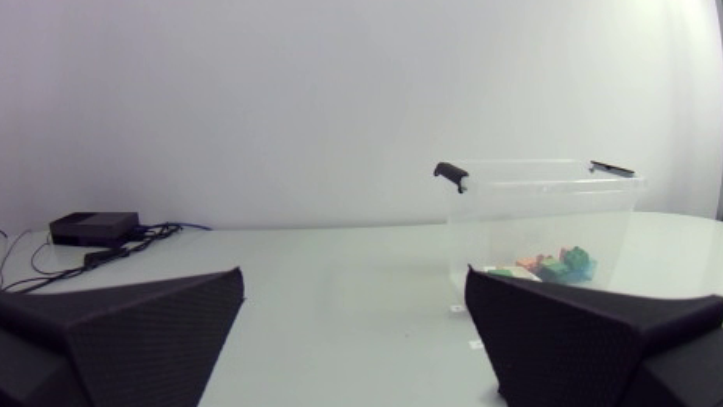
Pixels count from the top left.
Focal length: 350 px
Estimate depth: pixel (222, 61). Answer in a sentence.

Measured from the camera, pixel (222, 61) is 0.704 meters away.

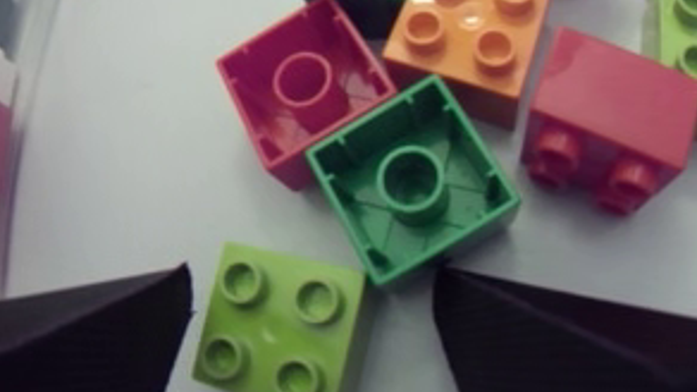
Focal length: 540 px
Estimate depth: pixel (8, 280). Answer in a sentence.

Measured from the camera, pixel (8, 280) is 0.147 meters away.

